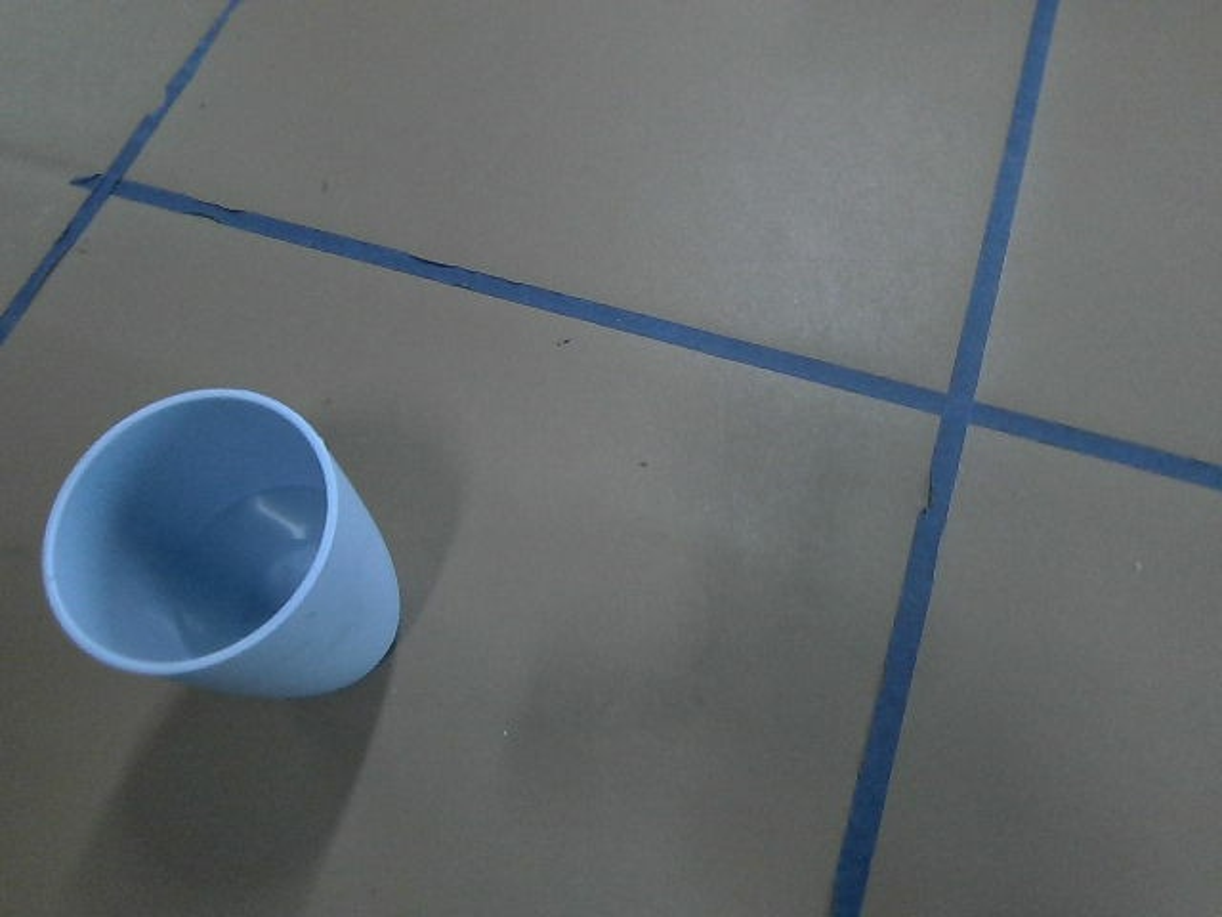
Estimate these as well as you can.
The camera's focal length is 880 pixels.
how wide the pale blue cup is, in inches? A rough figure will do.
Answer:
Maybe 4 inches.
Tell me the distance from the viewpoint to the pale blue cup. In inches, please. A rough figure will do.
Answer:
Roughly 12 inches from the viewpoint.
